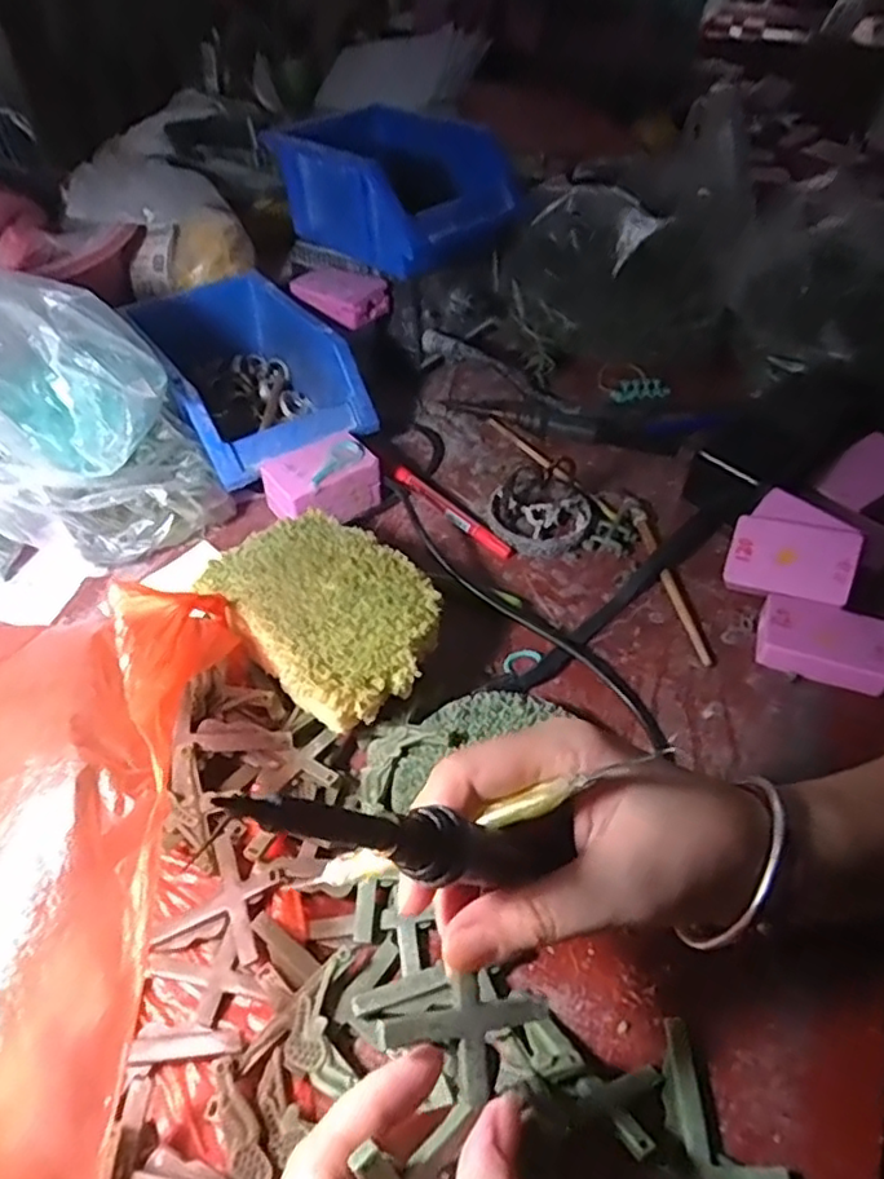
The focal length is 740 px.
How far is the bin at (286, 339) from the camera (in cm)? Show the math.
Opposite edges: (169, 296), (250, 485)
Actual span ≈ 15.4 cm
Apparent span = √((250 - 169)² + (485 - 296)²) = 206 px
Distance = focal length × actual span / apparent span = 740 × 15.4 / 206 = 55.3 cm
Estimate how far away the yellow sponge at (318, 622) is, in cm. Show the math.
Opposite edges: (259, 531), (406, 698)
Actual span ≈ 11.9 cm
Apparent span = √((406 - 259)² + (698 - 531)²) = 222 px
Distance = focal length × actual span / apparent span = 740 × 11.9 / 222 = 39.7 cm
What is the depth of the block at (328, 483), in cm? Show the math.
Opposite edges: (260, 478), (381, 478)
Actual span ≈ 8.2 cm
Apparent span = 381 - 260 = 121 px
Distance = focal length × actual span / apparent span = 740 × 8.2 / 121 = 50.1 cm
